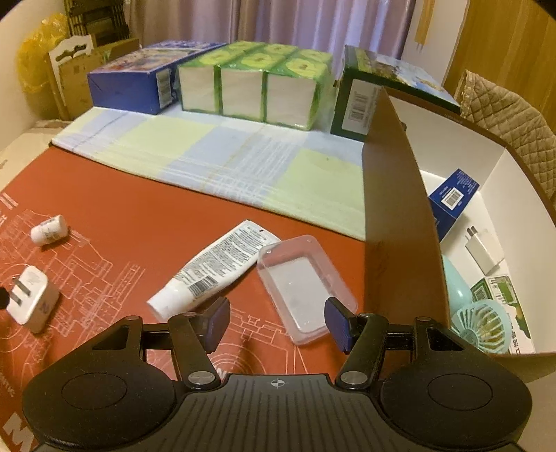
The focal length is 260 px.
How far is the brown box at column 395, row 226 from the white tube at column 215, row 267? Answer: Close to 15.5 centimetres.
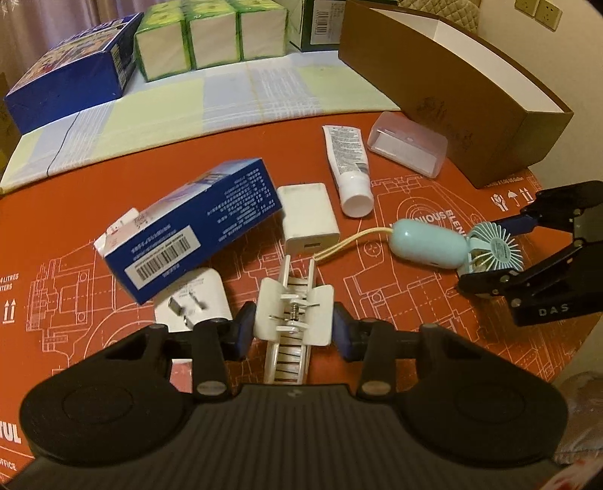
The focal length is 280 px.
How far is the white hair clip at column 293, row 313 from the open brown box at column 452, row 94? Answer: Close to 29.4 centimetres.
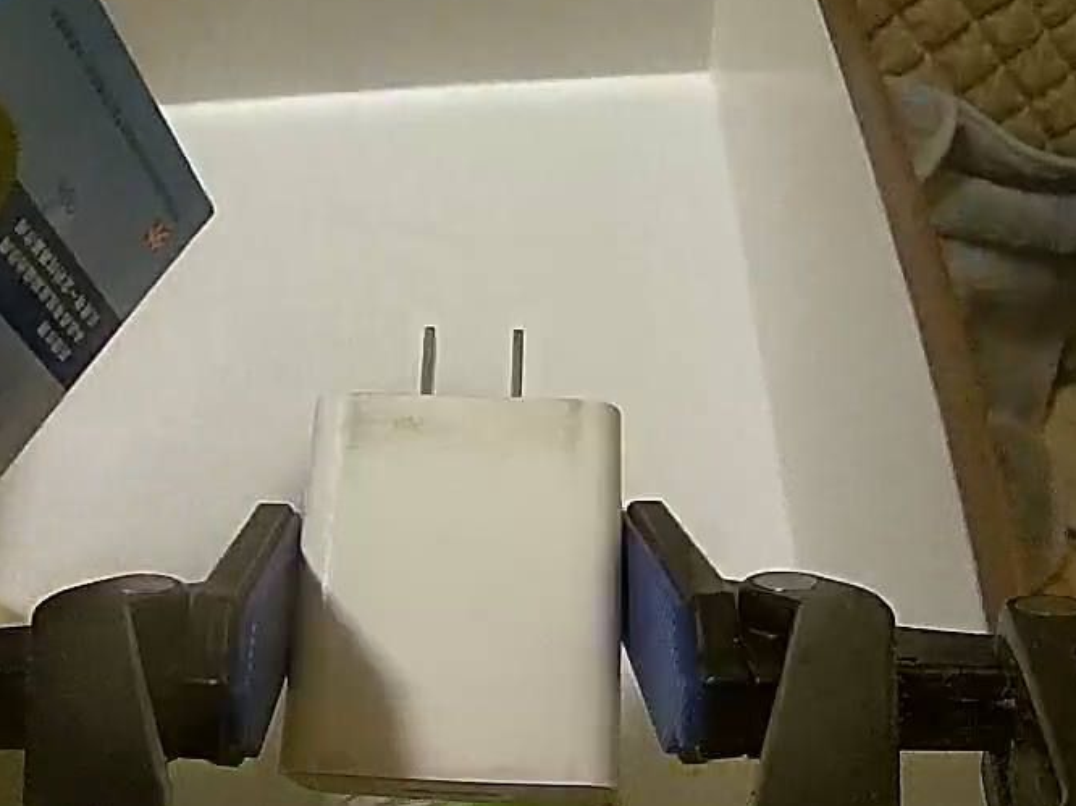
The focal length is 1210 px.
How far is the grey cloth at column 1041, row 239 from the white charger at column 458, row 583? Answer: Close to 52.8 centimetres.
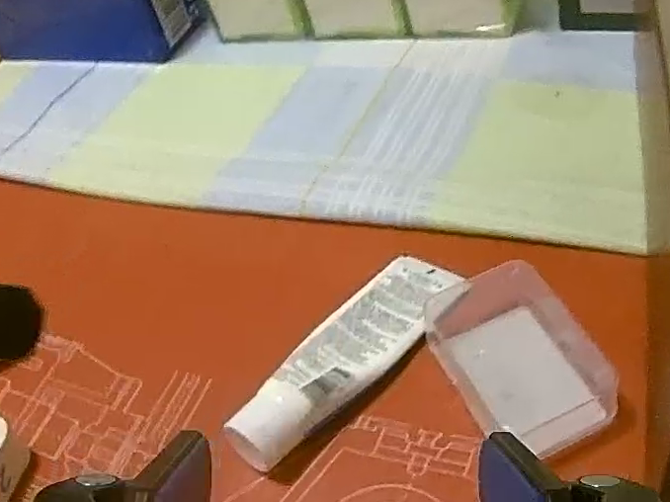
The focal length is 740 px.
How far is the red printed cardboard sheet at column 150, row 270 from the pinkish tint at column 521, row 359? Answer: Close to 22.5 centimetres.
